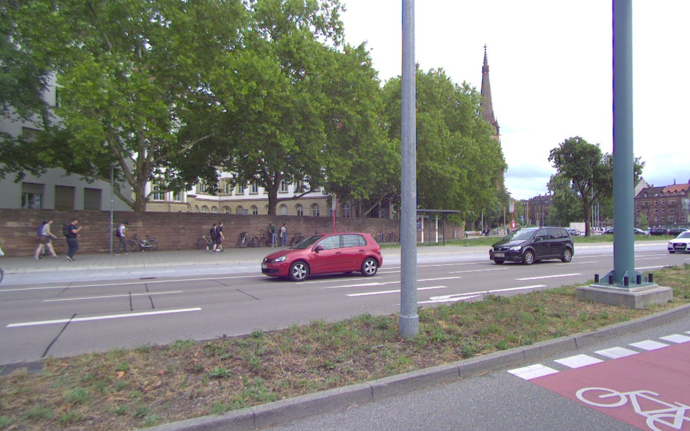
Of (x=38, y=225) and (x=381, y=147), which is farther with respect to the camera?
(x=381, y=147)

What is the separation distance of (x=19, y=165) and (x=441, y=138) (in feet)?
98.8

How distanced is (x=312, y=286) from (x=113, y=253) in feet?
45.3

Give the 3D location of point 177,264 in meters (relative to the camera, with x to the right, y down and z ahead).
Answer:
(-7.06, 1.99, 17.06)

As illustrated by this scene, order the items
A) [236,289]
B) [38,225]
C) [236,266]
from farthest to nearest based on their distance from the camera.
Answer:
[38,225], [236,266], [236,289]

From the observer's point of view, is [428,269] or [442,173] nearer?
[428,269]

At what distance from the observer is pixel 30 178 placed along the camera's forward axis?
2703cm

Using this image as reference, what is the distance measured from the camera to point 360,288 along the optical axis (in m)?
9.76

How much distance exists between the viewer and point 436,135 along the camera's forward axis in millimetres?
32816

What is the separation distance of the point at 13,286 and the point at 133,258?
6165mm

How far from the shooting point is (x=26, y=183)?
27.1 meters

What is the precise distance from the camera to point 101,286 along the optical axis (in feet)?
36.4

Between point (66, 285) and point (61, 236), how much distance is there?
7.38 meters

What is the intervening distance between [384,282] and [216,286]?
452 centimetres

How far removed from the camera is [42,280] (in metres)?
12.9

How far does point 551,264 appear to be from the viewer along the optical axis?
1560 centimetres

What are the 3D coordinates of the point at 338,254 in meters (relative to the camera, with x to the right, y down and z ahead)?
(-0.20, 1.24, 13.23)

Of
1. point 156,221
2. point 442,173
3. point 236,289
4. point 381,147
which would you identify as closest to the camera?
point 236,289

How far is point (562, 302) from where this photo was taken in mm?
6927

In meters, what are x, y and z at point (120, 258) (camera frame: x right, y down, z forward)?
(-9.59, 1.78, 17.40)

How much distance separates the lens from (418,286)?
1010 centimetres

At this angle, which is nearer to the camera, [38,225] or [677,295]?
[677,295]

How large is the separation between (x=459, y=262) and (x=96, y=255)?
16364 millimetres
